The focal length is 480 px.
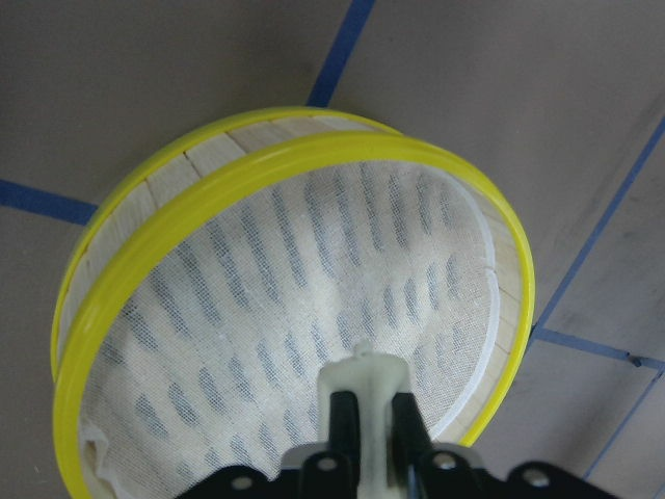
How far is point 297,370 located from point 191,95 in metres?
0.135

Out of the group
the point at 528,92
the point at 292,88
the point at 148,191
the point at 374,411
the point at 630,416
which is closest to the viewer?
the point at 374,411

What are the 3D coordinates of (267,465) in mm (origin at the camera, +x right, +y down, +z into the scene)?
(-36, 111, 245)

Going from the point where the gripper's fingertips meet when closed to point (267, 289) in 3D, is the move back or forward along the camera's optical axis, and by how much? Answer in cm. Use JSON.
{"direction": "forward", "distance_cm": 4.7}

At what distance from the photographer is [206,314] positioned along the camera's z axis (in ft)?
0.632

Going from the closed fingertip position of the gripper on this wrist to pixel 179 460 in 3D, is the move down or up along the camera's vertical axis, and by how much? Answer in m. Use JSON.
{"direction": "down", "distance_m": 0.032}

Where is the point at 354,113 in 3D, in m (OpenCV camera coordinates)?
(0.008, -0.063, 0.226)

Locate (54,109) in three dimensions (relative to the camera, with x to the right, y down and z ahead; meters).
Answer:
(-0.103, -0.051, 0.174)

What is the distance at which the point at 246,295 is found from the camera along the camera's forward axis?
0.203 metres

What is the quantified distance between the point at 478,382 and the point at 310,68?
189mm

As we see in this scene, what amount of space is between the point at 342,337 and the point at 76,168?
139 mm

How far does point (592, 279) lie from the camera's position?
1.210 feet

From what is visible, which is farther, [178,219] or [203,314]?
[203,314]

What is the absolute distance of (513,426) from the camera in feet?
1.353

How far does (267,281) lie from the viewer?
20.6 cm

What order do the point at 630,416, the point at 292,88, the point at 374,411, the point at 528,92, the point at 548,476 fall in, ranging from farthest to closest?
the point at 630,416 → the point at 528,92 → the point at 292,88 → the point at 374,411 → the point at 548,476

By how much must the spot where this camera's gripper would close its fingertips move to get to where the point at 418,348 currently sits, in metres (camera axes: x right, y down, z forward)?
(0.033, -0.004, 0.103)

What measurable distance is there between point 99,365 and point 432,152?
14.5cm

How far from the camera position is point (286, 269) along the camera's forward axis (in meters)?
0.208

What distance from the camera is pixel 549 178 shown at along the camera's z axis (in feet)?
0.984

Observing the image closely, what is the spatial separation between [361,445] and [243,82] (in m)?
0.147

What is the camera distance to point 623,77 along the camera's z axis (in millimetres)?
291

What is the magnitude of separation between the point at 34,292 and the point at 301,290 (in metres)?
0.111

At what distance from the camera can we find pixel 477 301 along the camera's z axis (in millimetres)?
257

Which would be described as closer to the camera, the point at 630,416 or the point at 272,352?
the point at 272,352

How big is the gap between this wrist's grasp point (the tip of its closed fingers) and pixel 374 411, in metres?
0.016

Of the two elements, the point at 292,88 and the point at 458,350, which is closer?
the point at 292,88
